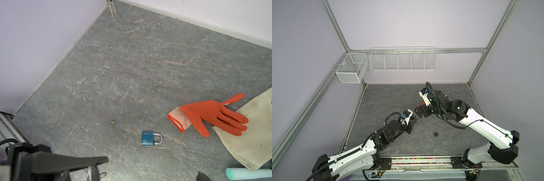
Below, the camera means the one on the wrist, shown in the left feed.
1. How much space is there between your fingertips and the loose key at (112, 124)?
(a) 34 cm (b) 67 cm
(a) 34 cm
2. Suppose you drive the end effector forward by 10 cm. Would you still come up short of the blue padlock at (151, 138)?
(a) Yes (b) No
(a) Yes
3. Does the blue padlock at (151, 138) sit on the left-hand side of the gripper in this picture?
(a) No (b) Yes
(a) No
